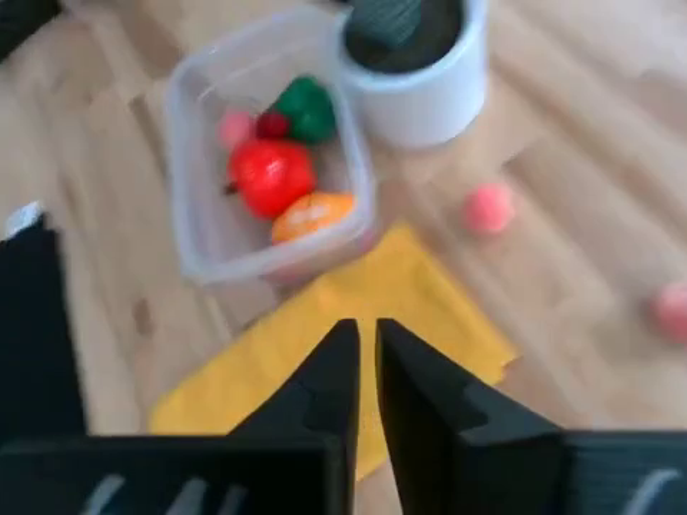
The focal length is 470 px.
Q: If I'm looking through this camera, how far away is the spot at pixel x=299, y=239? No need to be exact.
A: Roughly 0.26 m from the viewpoint.
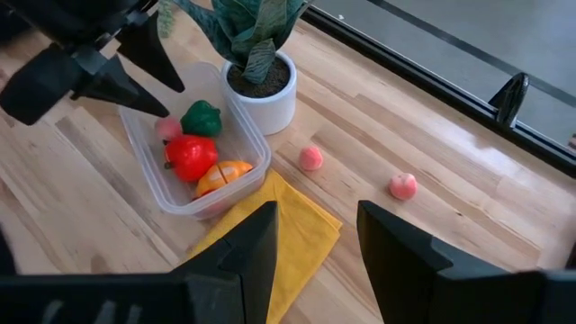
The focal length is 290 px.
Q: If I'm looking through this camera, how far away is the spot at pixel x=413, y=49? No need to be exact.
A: Roughly 1.69 m from the viewpoint.
